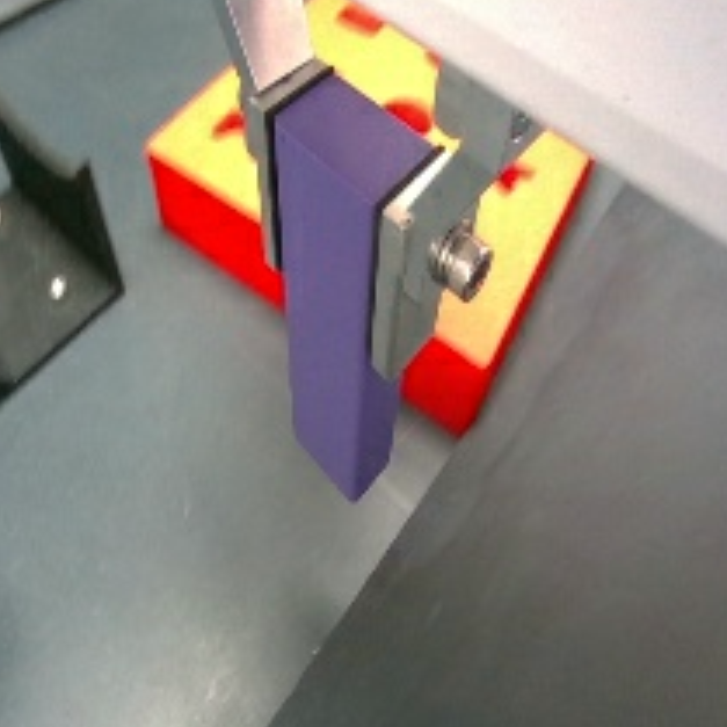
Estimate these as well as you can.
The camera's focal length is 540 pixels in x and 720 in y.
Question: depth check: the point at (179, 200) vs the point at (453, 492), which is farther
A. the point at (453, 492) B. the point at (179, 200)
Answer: B

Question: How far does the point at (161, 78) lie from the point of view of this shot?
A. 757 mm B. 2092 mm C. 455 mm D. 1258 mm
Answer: C

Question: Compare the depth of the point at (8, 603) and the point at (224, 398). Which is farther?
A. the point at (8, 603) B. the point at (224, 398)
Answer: B

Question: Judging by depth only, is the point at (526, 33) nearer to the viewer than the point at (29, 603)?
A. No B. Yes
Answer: B

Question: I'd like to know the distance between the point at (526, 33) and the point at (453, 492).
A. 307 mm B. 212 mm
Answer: B

